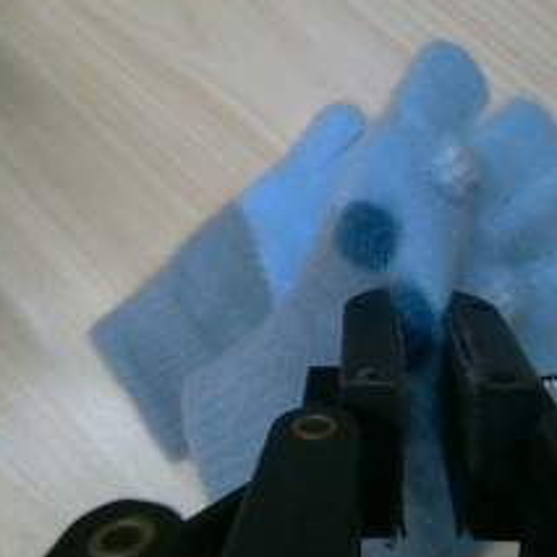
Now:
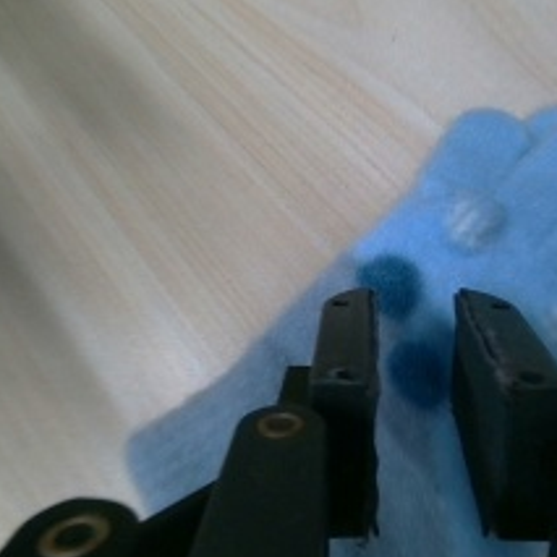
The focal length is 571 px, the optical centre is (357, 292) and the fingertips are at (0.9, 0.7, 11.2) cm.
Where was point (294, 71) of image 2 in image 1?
[157, 82]
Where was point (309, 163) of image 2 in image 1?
[170, 147]
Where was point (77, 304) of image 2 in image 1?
out of view
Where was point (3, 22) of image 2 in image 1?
out of view
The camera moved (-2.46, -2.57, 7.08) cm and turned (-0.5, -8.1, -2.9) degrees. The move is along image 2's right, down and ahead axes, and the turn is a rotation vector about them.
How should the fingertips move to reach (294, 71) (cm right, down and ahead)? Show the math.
In image 1: (157, 82)
Lens distortion: small
Corrected for the turn = (157, 82) rotated by (0.5, 8.1, 2.9) degrees = (254, 77)
Shift in x = 254 − 294 = -40 px
Pixels from centre = 254 − 357 = -103 px
Depth = (focal length × move right − pixels from centre × move ahead) ÷ shift = (571 × (-2.46) − (-103) × 7.08) ÷ (-40) = (-1404.66 − (-729.24)) ÷ (-40) = -675.42 ÷ (-40) = 16.9 cm
Right of the camera = (x − centre x) × depth ÷ focal length = (294 − 357) × 16.9 ÷ 571 = -1.9 cm
Down from the camera = (y − centre y) × depth ÷ focal length = (71 − 292) × 16.9 ÷ 571 = -6.5 cm
Offset = (right, down, depth) − fingertips = (-1.9, -6.5, 16.9) − (0.9, 0.7, 11.2) = (-2.8, -7.2, 5.7) cm
If I closed now, would that point be between the fingertips? no
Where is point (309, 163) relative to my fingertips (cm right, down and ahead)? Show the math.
In image 1: (170, 147)
Lens distortion: small
Corrected for the turn = (170, 147) rotated by (0.5, 8.1, 2.9) degrees = (263, 140)
Shift in x = 263 − 309 = -46 px
Pixels from centre = 263 − 357 = -94 px
Depth = (focal length × move right − pixels from centre × move ahead) ÷ shift = (571 × (-2.46) − (-94) × 7.08) ÷ (-46) = (-1404.66 − (-665.52)) ÷ (-46) = -739.14 ÷ (-46) = 16.1 cm
Right of the camera = (x − centre x) × depth ÷ focal length = (309 − 357) × 16.1 ÷ 571 = -1.4 cm
Down from the camera = (y − centre y) × depth ÷ focal length = (163 − 292) × 16.1 ÷ 571 = -3.6 cm
Offset = (right, down, depth) − fingertips = (-1.4, -3.6, 16.1) − (0.9, 0.7, 11.2) = (-2.3, -4.3, 4.9) cm
If I closed now, would that point be between the fingertips? no
